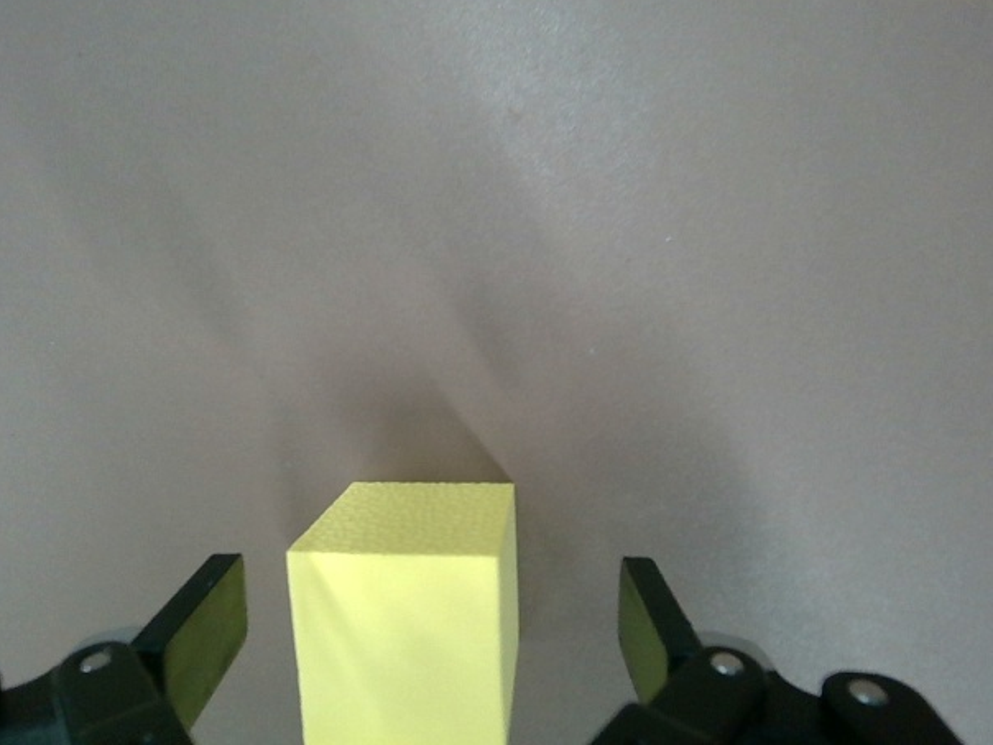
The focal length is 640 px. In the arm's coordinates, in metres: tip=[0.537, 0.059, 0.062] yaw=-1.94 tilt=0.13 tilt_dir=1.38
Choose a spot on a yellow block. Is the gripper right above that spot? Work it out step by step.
Yellow block: pixel (403, 576)
Going straight down, the gripper lands at: (437, 583)
Offset right in the picture ≈ -0.009 m
Offset up in the picture ≈ 0.002 m
Picture right, in the arm's axes = (cos(yaw), sin(yaw)) = (cos(-1.94), sin(-1.94)) = (-0.361, -0.933)
Picture up, in the arm's axes = (-sin(yaw), cos(yaw)) = (0.933, -0.361)
Move = offset right * picture right + offset up * picture up = -0.009 * (-0.361, -0.933) + 0.002 * (0.933, -0.361) = (0.005, 0.008) m
New position = tip + move = (0.537, 0.059) + (0.005, 0.008) = (0.542, 0.067) m
Distance to move = sqrt(0.005^2 + 0.008^2) = 0.009 m
Lined up (within 0.02 m)? 0.009 < 0.02, so yes
